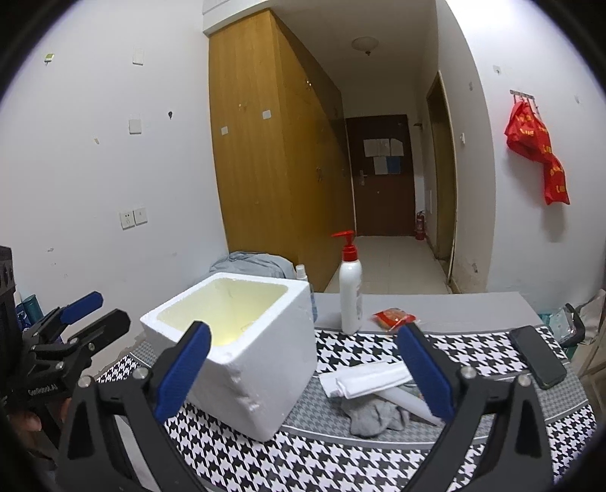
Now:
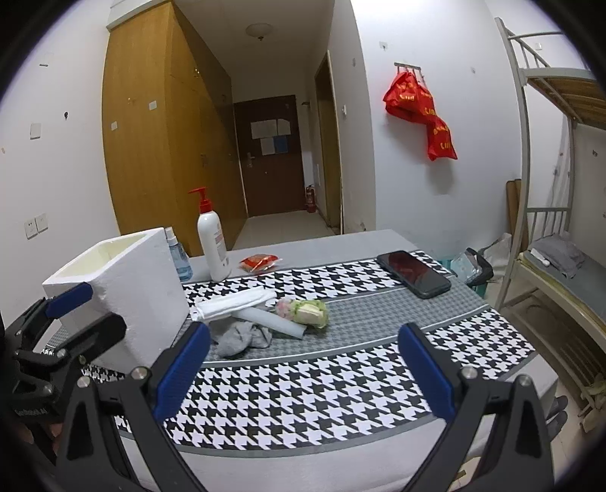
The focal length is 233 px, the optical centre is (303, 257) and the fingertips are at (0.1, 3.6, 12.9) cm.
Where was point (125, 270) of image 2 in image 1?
[266, 343]
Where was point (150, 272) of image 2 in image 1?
[291, 338]
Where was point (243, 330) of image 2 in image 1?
[384, 412]
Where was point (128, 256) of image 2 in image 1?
[270, 328]
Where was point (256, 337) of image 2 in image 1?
[395, 419]
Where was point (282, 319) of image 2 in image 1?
[422, 403]
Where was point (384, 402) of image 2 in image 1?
out of view
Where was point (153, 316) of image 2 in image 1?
[284, 386]
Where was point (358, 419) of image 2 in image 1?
out of view
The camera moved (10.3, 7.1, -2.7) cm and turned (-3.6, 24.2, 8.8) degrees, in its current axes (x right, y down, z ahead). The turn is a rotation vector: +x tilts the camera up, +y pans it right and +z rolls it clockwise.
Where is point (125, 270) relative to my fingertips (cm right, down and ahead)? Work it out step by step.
Same point in image 1: (266, 343)
Lens distortion: significant, but it mostly cancels in the depth
Without the rotation = (266, 343) rotated by (3.6, -24.2, -8.8) degrees = (169, 353)
Shift in y = 353 - 270 = 83 px
Pixels from centre = 353 - 257 = 96 px
Depth = (focal length * move down - pixels from centre * move ahead) / shift = (233 * 7.1 - 96 * (-2.7)) / 83 = (1654.3 - (-259.2)) / 83 = 1913.5 / 83 = 23.1 cm
Right of the camera ≈ -22.6 cm
Down from the camera ≈ 1.7 cm
Offset = (right, down, depth) - fingertips = (-22.6, 1.7, 23.1) - (0.1, 3.6, 12.9) = (-22.7, -1.9, 10.2) cm
Is that point where the fingertips would close? no
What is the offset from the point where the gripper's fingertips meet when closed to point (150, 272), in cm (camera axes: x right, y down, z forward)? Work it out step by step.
Same point in image 1: (291, 338)
Lens distortion: significant, but it mostly cancels in the depth
Without the rotation = (291, 338) rotated by (3.6, -24.2, -8.8) degrees = (199, 339)
Shift in y = 339 - 272 = 67 px
Pixels from centre = 339 - 257 = 82 px
Depth = (focal length * move down - pixels from centre * move ahead) / shift = (233 * 7.1 - 82 * (-2.7)) / 67 = (1654.3 - (-221.4)) / 67 = 1875.7 / 67 = 28.0 cm
Right of the camera ≈ -21.8 cm
Down from the camera ≈ 2.1 cm
Offset = (right, down, depth) - fingertips = (-21.8, 2.1, 28.0) - (0.1, 3.6, 12.9) = (-21.9, -1.5, 15.1) cm
Is that point where the fingertips would close? no
